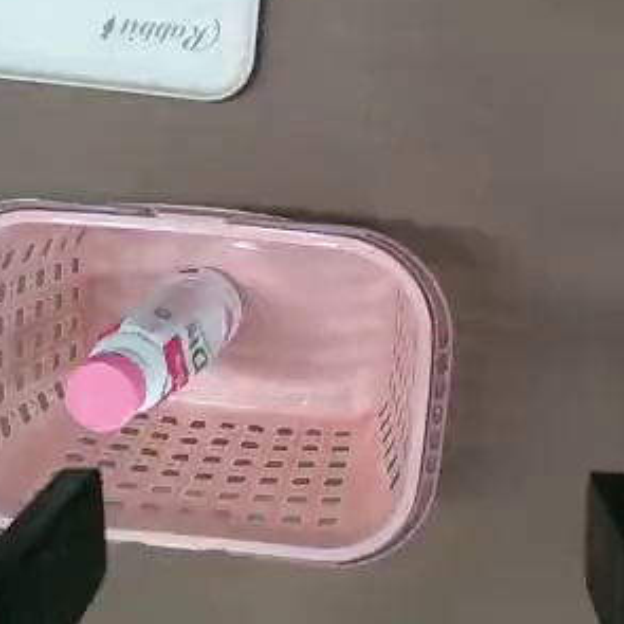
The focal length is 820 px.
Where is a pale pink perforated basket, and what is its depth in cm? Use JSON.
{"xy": [299, 449], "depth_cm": 59.2}
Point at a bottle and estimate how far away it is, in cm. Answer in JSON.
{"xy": [182, 326], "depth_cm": 50.1}
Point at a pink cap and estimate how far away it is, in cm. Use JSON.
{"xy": [106, 390], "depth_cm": 42.7}
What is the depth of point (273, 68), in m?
0.61
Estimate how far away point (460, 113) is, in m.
0.61
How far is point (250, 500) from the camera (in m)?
0.52
